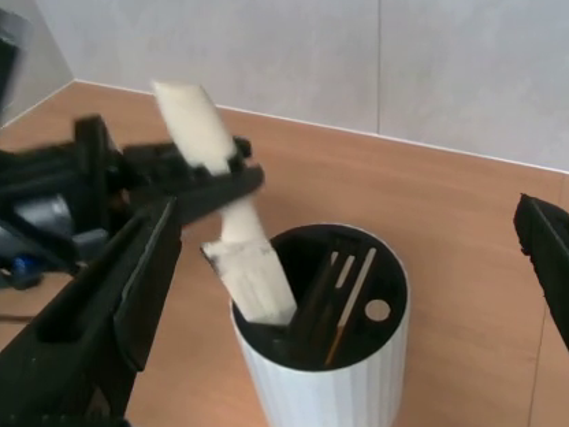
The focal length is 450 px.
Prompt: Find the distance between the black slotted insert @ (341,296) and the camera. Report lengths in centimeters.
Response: 36.1 centimeters

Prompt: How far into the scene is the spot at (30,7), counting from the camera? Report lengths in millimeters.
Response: 977 millimeters

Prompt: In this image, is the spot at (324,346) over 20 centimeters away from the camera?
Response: Yes

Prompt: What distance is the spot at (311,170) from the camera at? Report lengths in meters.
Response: 0.808 meters

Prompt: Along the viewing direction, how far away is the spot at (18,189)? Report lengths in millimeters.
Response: 258 millimeters

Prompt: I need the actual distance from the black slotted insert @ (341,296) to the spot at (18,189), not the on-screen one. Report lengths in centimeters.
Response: 23.5 centimeters

